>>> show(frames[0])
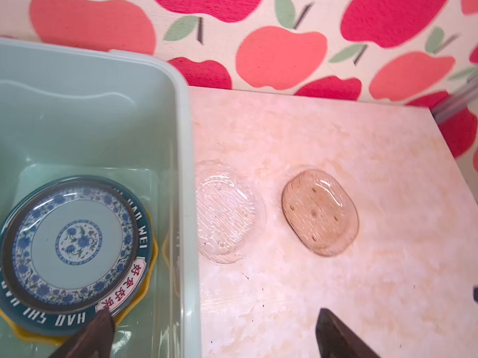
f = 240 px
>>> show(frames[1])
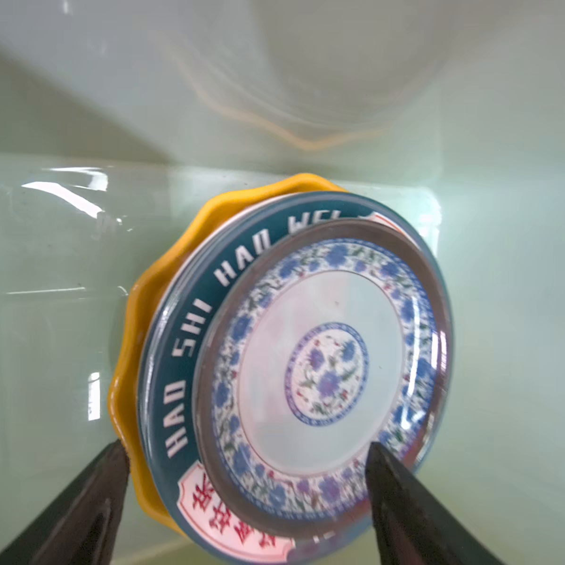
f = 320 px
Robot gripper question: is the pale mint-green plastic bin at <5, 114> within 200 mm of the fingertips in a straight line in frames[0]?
nope
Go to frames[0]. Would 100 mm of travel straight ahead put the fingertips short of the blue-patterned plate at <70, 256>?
yep
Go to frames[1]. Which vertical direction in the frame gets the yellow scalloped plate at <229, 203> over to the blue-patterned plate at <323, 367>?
down
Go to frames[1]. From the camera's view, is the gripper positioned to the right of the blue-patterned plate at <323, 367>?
nope
